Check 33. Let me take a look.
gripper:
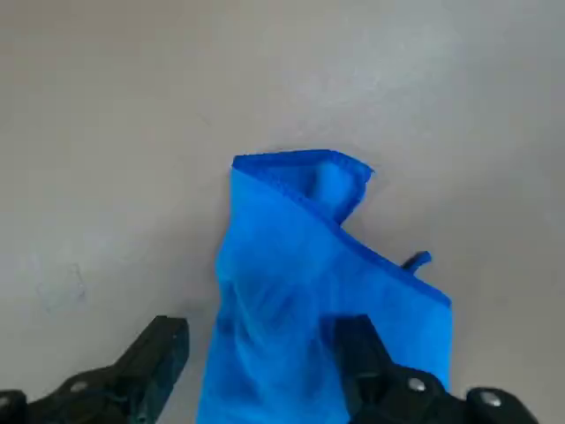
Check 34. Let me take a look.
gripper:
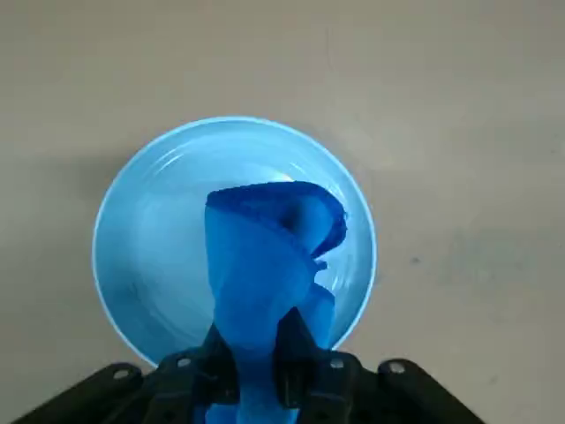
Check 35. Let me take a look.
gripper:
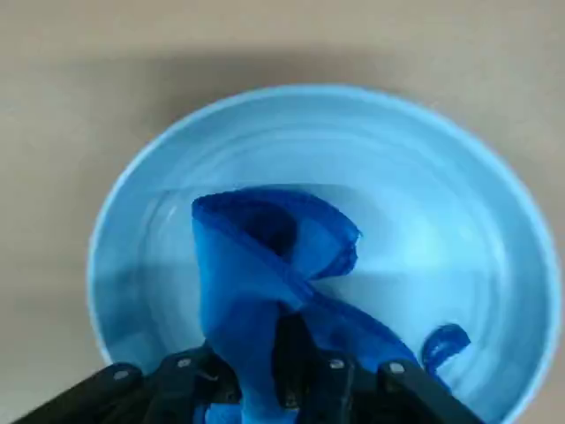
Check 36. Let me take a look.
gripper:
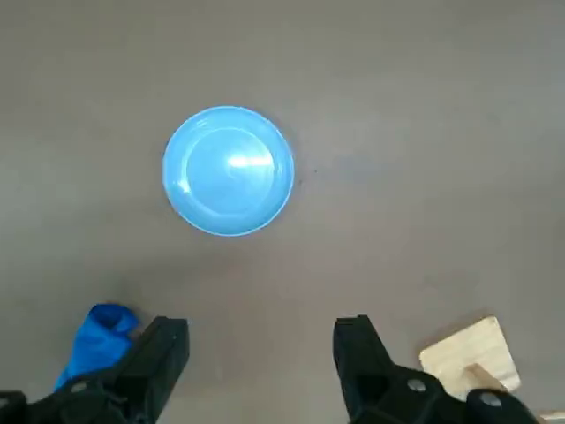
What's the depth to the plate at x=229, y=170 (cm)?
53.9
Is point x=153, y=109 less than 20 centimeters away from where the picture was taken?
Nope
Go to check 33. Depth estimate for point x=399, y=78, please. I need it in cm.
18.7
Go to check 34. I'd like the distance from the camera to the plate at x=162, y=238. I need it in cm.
25.1
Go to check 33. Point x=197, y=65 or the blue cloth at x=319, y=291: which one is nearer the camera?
blue cloth at x=319, y=291
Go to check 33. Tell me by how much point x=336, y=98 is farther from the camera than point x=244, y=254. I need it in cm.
3.0
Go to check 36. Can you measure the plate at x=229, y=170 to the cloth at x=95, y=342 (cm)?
32.8
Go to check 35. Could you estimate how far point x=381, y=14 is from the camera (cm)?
12.8
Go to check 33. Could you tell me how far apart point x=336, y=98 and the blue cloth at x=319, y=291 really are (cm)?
10.5
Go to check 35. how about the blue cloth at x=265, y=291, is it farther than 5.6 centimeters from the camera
Yep
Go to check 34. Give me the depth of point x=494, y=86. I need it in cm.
26.2
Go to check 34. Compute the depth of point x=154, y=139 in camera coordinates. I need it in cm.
24.7
